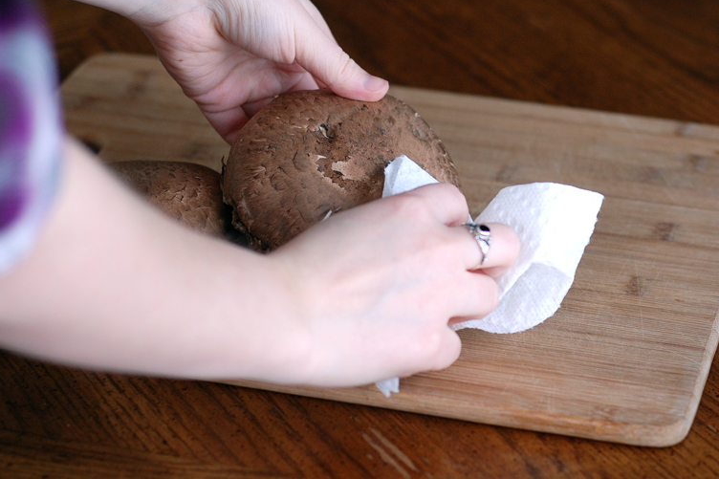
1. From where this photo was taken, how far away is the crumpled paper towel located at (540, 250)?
53.8 centimeters
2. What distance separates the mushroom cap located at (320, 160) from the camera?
55.3 centimeters
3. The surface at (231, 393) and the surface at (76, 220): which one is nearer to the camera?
the surface at (76, 220)
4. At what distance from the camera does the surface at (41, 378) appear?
52.2 centimeters
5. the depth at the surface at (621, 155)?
66.5 centimeters
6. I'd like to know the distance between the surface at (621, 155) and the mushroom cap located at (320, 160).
20.1 centimeters
